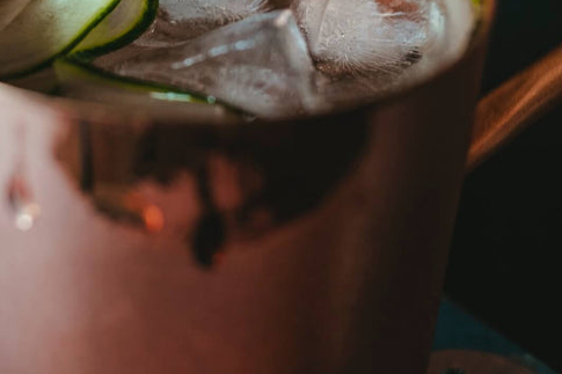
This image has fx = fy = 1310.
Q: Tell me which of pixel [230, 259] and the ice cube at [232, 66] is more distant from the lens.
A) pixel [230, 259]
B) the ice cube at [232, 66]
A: B
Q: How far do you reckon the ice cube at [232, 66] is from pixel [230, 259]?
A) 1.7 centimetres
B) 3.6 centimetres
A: B
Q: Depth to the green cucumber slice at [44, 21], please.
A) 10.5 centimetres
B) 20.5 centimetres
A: B
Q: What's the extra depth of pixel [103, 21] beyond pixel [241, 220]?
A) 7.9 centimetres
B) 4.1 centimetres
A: B
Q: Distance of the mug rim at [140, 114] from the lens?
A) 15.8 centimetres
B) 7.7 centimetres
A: A
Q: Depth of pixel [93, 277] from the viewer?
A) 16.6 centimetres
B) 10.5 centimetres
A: A
